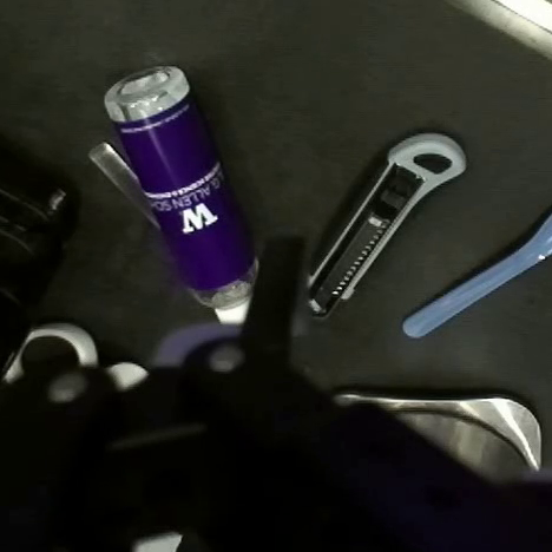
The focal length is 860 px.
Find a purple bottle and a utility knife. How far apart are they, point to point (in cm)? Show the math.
Purple bottle: pixel (179, 195), depth ≈ 53.6 cm
Utility knife: pixel (381, 224), depth ≈ 58.4 cm
Difference across the image ≈ 12.6 cm
Depth difference = 58.4 - 53.6 = 4.8 cm
Total distance = √(difference across the image² + depth difference²) = √(12.6² + 4.8²) = 13.5 cm
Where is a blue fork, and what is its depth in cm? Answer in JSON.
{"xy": [511, 267], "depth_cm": 60.9}
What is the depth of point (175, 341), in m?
0.687
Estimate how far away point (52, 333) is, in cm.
66.0
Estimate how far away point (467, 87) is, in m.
0.552
